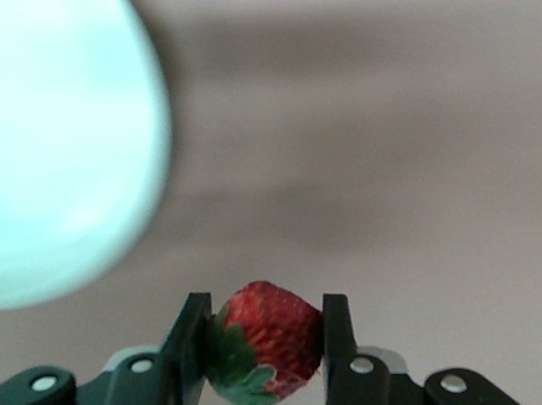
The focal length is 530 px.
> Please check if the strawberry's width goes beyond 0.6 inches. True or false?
true
